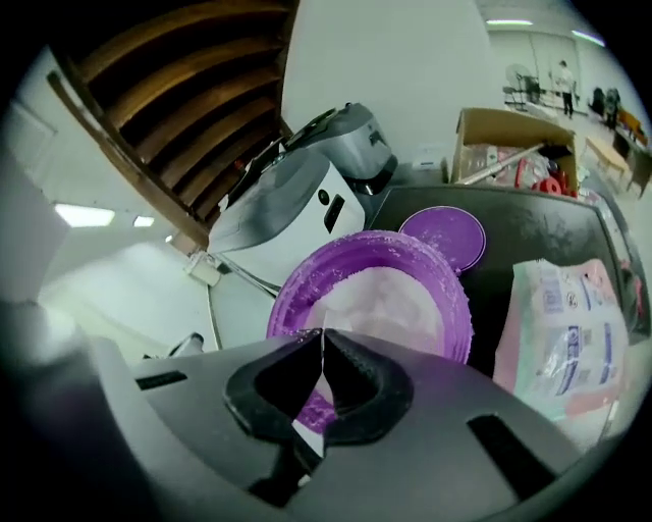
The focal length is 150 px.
<question>Which is closer: the point at (x=347, y=161), the purple powder tub?</question>
<answer>the purple powder tub</answer>
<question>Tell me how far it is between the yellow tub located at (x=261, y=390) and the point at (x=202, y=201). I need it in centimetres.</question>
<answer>not in this picture</answer>
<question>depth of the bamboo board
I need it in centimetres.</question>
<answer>can't see any bamboo board</answer>
